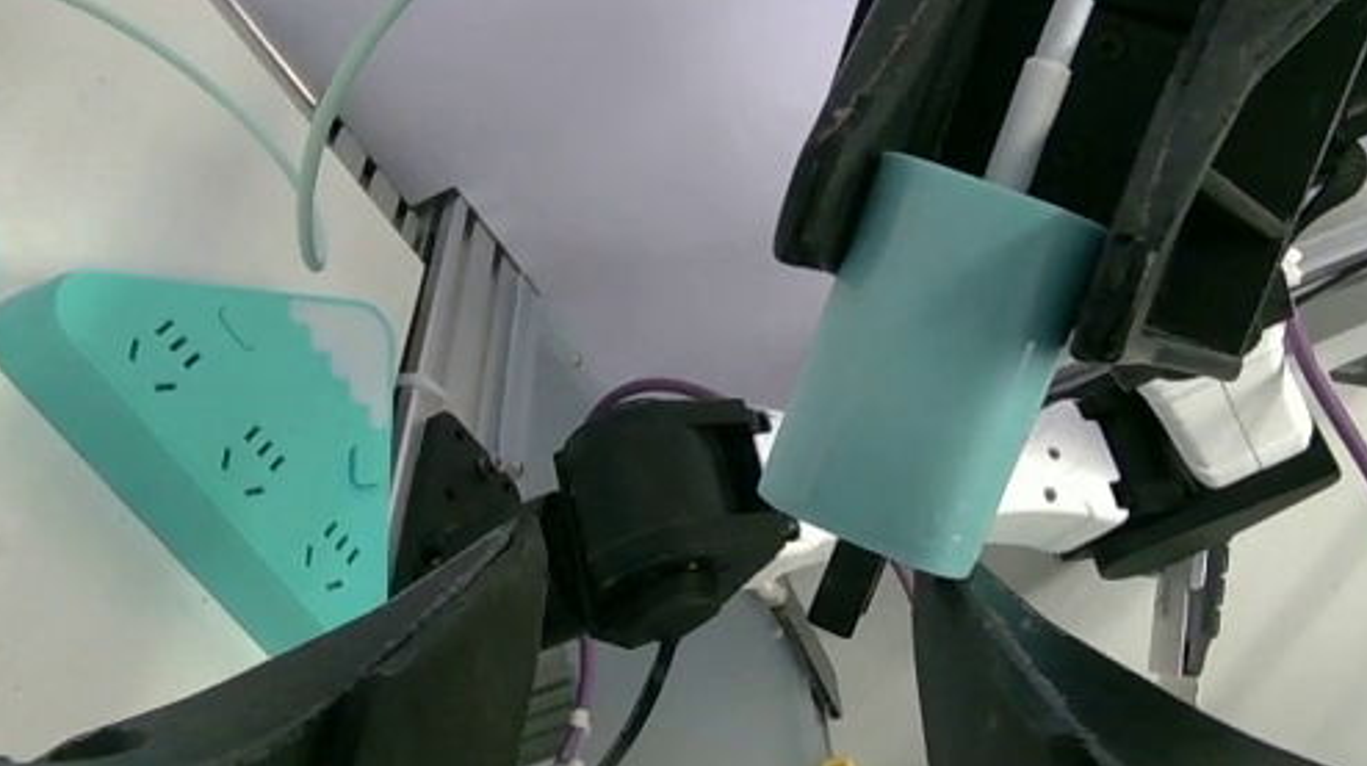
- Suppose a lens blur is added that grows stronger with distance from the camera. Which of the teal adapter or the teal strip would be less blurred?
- The teal adapter.
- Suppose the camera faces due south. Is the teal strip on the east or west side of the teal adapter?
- East.
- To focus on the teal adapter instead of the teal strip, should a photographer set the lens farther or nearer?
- Nearer.
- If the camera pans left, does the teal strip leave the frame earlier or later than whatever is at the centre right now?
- Later.
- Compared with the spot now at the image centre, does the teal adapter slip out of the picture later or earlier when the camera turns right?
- Later.
